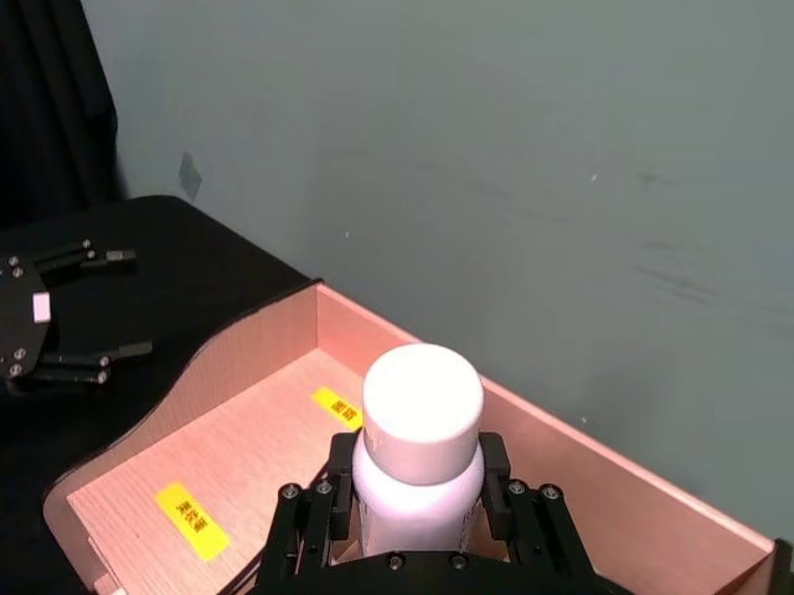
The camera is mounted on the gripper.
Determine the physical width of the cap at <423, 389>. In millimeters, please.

The cap at <423, 389>: about 30 mm.

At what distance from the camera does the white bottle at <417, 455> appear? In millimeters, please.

124 mm.

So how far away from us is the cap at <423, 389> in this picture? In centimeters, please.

I'd estimate 13.2 cm.

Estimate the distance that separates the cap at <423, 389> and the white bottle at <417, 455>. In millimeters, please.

They're about 17 mm apart.

